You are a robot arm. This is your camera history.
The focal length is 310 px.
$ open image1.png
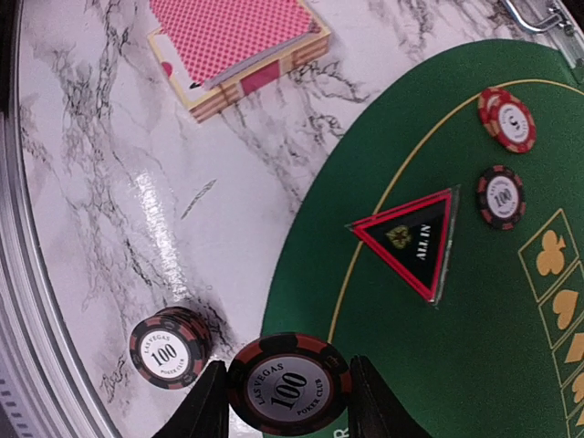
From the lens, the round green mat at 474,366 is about 15.8 centimetres away.
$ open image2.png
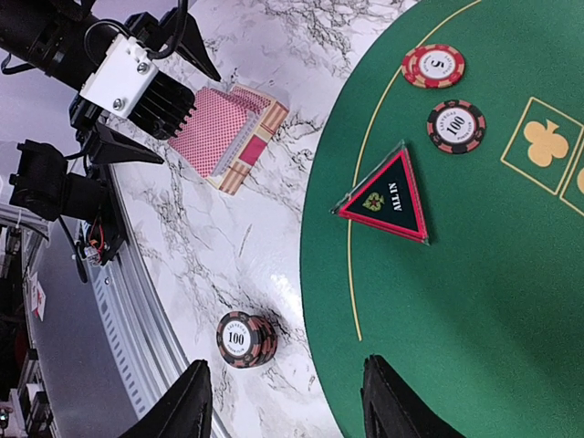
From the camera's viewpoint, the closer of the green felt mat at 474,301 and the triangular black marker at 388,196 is the green felt mat.
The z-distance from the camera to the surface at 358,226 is 20.6 centimetres.
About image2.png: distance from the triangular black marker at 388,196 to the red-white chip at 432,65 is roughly 10.5 centimetres
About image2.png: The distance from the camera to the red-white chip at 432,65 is 19.2 centimetres.
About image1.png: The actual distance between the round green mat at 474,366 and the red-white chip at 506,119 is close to 15.8 centimetres.
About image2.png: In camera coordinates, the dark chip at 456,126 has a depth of 17.9 centimetres.
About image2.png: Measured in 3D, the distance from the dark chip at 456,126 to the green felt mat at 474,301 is 11.1 centimetres.
